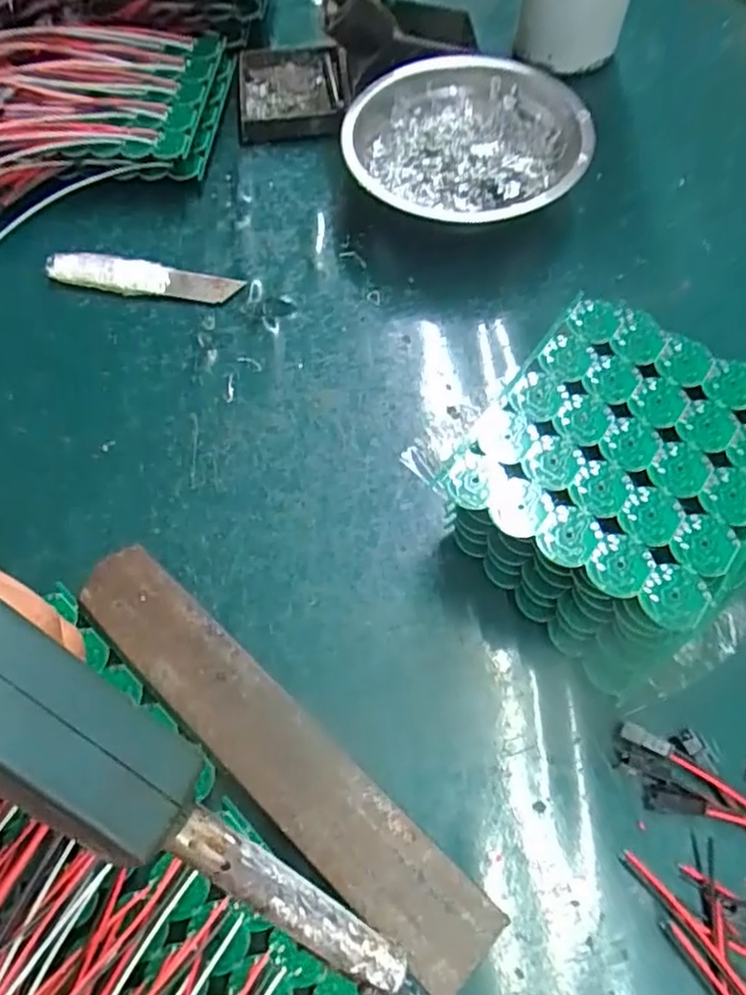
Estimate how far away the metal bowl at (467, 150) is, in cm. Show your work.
Edges: (339, 139), (596, 139)
Physical size across the view ≈ 13.9 cm
Size in pixels = 596 − 339 = 257 px
Focal length ≈ 660 px
Depth = focal length × physical size / size in pixels = 660 × 13.9 / 257 = 35.7 cm
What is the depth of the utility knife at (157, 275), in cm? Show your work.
Edges: (45, 265), (237, 293)
Physical size across the view ≈ 10.5 cm
Size in pixels = √((237 − 45)² + (293 − 265)²) = 194 px
Depth = focal length × physical size / size in pixels = 660 × 10.5 / 194 = 35.7 cm
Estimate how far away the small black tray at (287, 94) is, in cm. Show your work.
Edges: (237, 95), (351, 95)
Physical size across the view ≈ 7.0 cm
Size in pixels = 351 − 237 = 114 px
Depth = focal length × physical size / size in pixels = 660 × 7.0 / 114 = 40.5 cm
